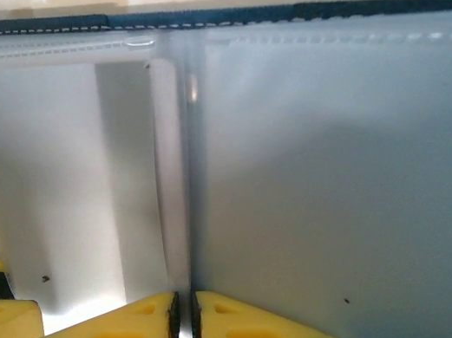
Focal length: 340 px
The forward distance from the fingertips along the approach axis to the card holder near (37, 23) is 2.7 cm.
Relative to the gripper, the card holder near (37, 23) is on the left.
